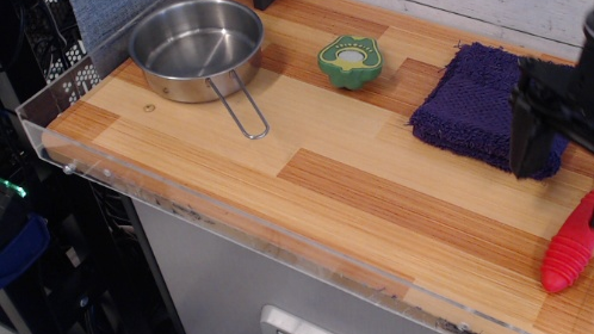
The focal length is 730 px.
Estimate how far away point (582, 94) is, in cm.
37.3
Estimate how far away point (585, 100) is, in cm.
37.4
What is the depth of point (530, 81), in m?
0.410
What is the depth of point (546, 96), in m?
0.406
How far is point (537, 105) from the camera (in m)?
0.404
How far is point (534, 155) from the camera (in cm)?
42.9
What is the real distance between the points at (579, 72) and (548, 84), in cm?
2.4
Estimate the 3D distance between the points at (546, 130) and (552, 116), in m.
0.022
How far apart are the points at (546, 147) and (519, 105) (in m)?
0.044
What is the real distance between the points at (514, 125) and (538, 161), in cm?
3.7
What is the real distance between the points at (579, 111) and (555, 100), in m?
0.036
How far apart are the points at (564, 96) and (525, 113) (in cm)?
2.8
